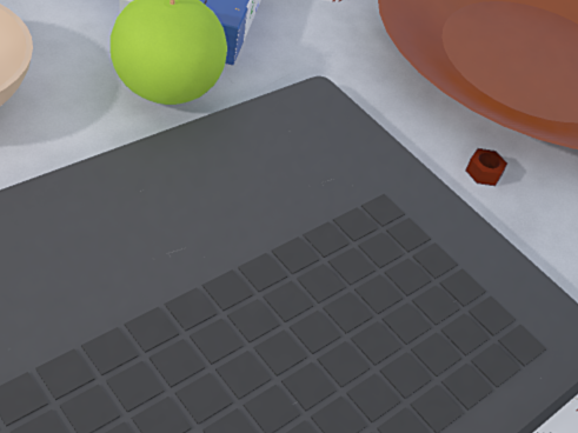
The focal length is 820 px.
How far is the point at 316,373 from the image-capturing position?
13.31 inches

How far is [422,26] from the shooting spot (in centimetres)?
53.5

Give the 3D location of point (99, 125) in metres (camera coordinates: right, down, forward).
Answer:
(-0.100, -0.048, 0.436)

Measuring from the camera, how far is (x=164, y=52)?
0.41m

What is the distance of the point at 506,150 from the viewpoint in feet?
1.56

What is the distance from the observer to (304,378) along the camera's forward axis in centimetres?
33.6

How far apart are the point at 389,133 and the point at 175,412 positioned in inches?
8.07

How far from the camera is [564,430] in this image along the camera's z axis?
31.5 centimetres

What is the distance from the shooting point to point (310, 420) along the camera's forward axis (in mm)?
325

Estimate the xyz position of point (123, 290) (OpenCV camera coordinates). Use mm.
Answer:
(-70, 31, 353)

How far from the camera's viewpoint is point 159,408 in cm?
31.7

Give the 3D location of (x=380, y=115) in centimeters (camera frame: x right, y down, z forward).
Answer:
(5.4, -6.0, 47.9)

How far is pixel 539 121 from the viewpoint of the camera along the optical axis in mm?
489
